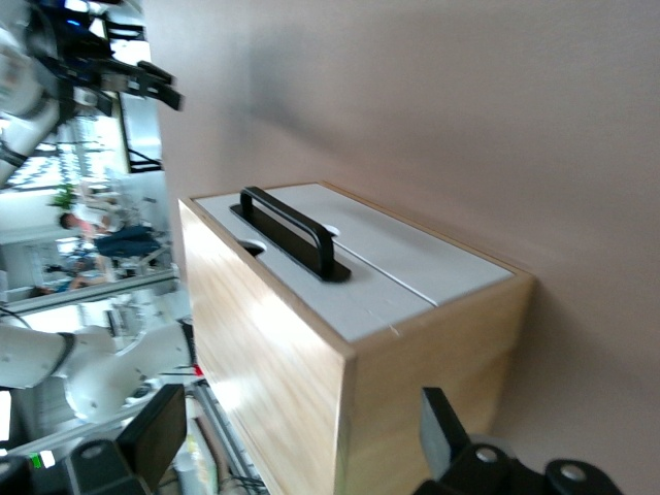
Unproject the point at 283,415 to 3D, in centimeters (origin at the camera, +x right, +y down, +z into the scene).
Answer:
(-4.2, 13.9, 33.4)

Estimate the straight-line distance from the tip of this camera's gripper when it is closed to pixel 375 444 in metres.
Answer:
0.158

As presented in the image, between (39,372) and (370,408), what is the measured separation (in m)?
0.743

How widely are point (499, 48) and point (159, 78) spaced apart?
1.778 feet

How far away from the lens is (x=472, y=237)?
1.251ft

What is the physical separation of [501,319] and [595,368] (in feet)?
0.257

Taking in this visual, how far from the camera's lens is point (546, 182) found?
314mm

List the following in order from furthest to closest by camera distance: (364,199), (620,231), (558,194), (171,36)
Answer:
1. (171,36)
2. (364,199)
3. (558,194)
4. (620,231)

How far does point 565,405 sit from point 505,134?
237 mm

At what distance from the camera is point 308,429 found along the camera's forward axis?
0.294 m

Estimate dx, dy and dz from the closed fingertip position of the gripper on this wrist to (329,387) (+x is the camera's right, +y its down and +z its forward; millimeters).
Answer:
(9, 28, 90)

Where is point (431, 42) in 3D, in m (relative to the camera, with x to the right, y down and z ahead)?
(0.094, -0.196, 0.376)

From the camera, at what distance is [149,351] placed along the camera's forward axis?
88.2 centimetres

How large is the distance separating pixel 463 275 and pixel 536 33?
0.631 feet

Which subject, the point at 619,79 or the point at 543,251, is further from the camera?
the point at 543,251

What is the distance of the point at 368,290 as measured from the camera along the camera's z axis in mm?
301

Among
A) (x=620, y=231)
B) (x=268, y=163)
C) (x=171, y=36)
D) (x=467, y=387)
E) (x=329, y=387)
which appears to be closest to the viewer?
(x=329, y=387)

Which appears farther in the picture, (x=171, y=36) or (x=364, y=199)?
(x=171, y=36)

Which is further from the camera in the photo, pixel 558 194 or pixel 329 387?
pixel 558 194

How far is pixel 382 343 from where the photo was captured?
0.250 meters

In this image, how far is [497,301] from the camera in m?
0.315

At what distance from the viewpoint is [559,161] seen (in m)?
0.303

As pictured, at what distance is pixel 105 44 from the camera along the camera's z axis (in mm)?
601

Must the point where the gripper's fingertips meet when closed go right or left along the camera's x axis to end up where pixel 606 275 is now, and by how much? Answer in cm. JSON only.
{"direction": "right", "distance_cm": 21.3}

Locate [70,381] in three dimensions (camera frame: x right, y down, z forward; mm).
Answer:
(-521, 263, 786)

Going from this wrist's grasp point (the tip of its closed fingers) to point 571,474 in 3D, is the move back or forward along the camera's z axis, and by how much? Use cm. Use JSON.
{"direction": "back", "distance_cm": 7.0}

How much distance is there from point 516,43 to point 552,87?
0.156 ft
